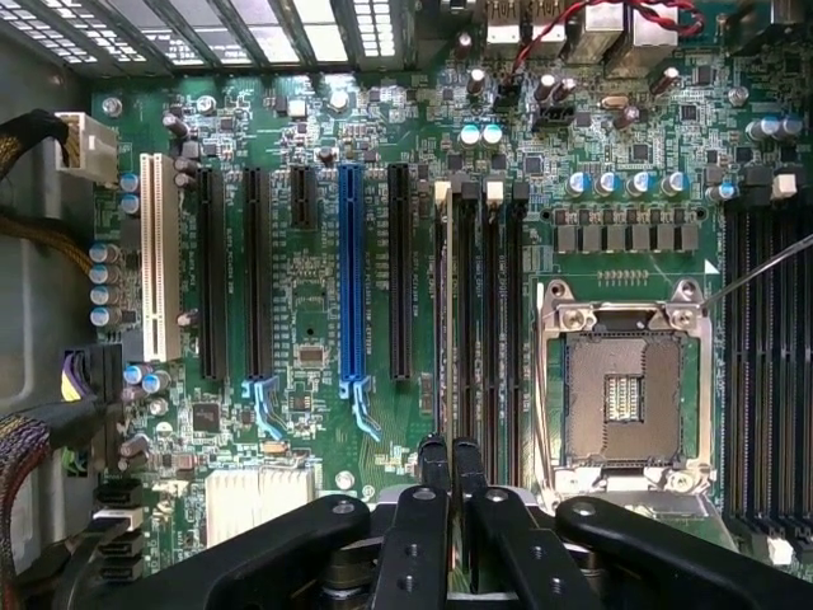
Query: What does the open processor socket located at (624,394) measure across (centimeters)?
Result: around 7.7 cm
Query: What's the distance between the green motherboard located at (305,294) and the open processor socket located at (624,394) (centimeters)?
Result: around 14.4 cm
